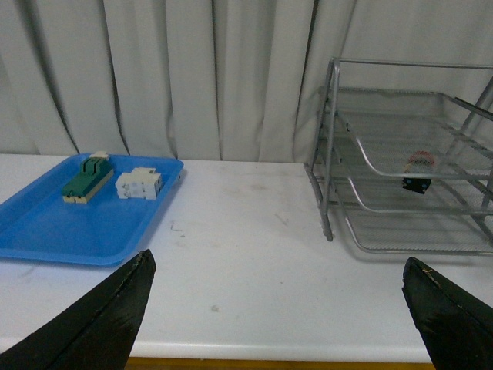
whats the distance to the button at (416, 173) from the gripper fingers
[cm] No need to be exact.
34 cm

If the gripper were to line up with the rack at (330, 147), would it shift left or right?
Right

Forward gap along the gripper's pointing direction between gripper tips and the rack at (330, 147)? [cm] No need to be exact.
39 cm

